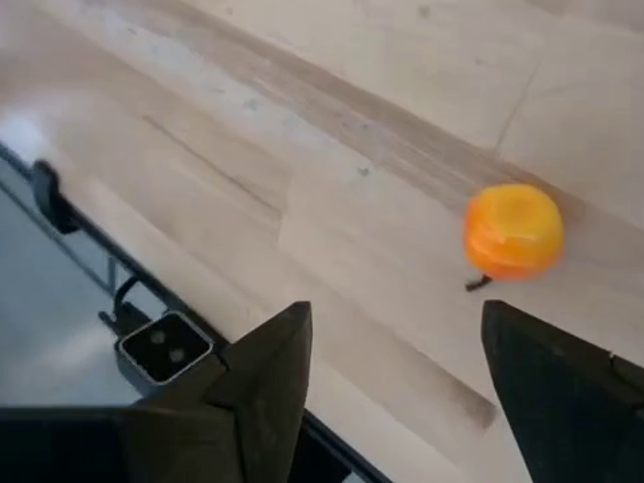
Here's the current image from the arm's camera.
At what distance from the camera does the small orange fruit seen at (514, 231) appear? ~4.9 inches
checking depth order, pixel (291, 428) or pixel (10, 65) nearer the camera? pixel (291, 428)
Farther one, pixel (199, 326) or pixel (324, 81)? pixel (199, 326)
